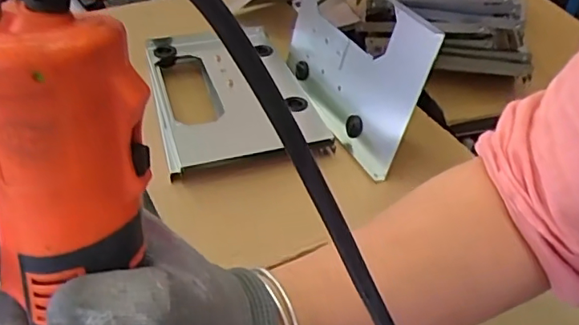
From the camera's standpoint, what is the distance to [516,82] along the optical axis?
0.676 m

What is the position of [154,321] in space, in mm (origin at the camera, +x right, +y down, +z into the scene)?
(-41, 49, 171)

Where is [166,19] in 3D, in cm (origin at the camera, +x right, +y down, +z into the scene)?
(-18.5, -21.5, 83.9)

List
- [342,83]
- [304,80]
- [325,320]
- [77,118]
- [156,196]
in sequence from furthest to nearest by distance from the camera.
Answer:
[304,80] > [342,83] > [156,196] > [325,320] > [77,118]

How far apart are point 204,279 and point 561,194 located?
18.0 centimetres

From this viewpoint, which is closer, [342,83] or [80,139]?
[80,139]

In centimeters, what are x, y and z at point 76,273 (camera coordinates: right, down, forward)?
(-6.5, 3.4, 16.9)

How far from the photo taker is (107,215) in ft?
0.541

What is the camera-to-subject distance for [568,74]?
27.7cm

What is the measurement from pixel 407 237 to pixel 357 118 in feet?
0.877

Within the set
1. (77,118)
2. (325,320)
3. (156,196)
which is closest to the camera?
(77,118)

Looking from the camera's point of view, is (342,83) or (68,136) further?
(342,83)

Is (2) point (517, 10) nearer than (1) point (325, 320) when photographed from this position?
No

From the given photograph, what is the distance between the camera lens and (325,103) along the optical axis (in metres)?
0.608

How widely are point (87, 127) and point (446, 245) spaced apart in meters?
0.215

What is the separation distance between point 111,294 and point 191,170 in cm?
33.7

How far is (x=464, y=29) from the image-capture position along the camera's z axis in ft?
2.025

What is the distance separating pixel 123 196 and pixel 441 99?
54.8 centimetres

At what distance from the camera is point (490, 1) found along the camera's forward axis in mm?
581

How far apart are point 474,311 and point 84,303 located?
22.8cm

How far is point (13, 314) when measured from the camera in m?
0.197

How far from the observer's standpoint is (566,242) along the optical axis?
0.932ft

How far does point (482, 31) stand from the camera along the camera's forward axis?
0.619 meters
